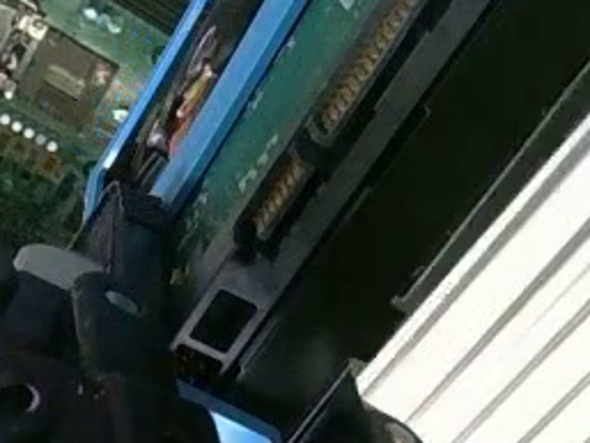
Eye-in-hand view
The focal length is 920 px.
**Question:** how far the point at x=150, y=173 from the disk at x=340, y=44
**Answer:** Approx. 6 cm.

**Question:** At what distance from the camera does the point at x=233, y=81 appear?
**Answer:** Approx. 15 cm.

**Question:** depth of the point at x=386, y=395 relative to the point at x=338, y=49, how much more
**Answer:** Approx. 51 cm.

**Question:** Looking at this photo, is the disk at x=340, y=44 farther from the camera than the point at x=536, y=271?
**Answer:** No.

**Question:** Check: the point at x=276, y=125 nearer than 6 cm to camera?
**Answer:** No.

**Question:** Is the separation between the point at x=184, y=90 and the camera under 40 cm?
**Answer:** Yes.

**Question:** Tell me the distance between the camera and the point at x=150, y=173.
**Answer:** Approx. 17 cm.

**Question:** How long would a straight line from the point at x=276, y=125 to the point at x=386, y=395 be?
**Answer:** Approx. 52 cm.

